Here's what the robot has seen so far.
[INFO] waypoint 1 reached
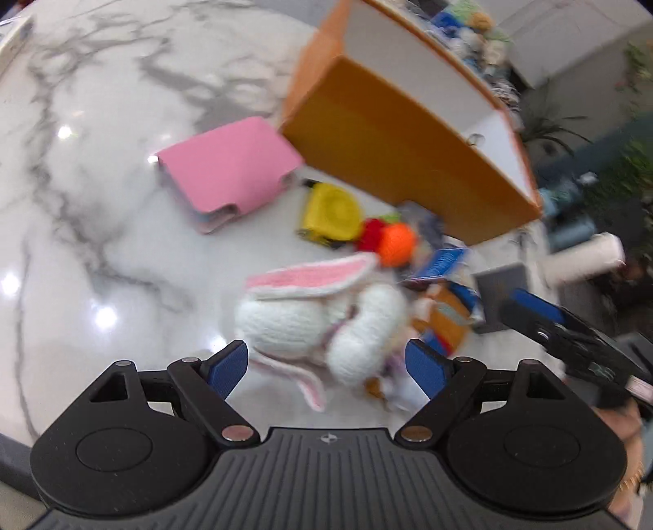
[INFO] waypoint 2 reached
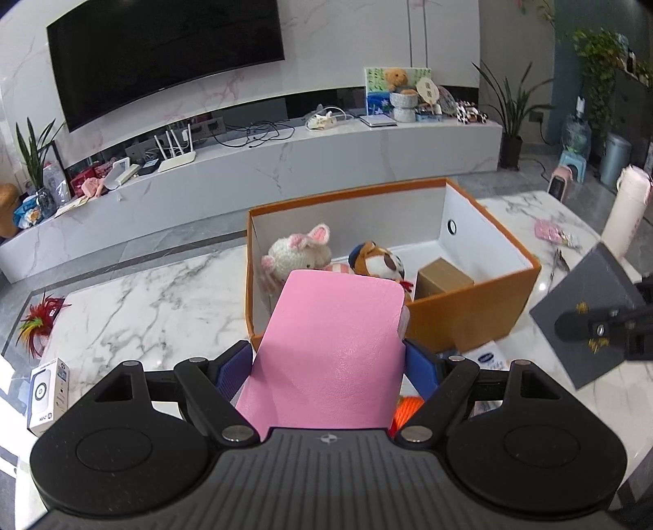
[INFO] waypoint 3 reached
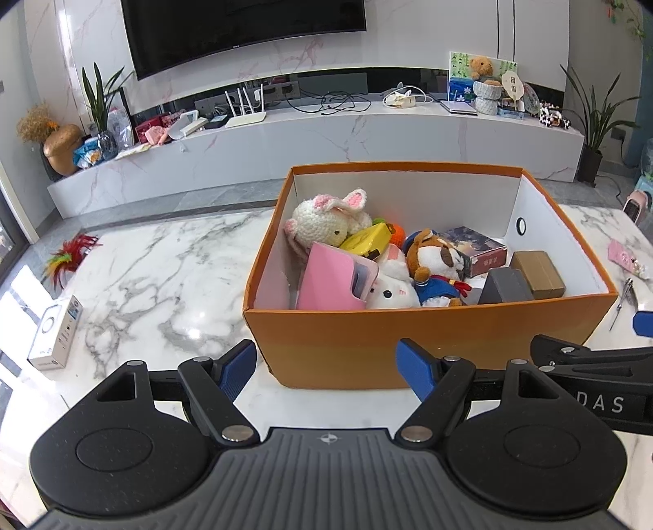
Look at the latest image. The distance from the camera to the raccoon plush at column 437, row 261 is two hundred eighty-nine millimetres.
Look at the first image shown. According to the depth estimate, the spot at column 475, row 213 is three hundred thirteen millimetres from the camera.
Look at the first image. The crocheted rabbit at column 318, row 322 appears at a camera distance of one hundred fifty-one millimetres.
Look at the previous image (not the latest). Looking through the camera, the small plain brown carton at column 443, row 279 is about three hundred forty-five millimetres away.
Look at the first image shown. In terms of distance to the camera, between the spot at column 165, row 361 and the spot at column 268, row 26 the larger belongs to the spot at column 268, row 26.
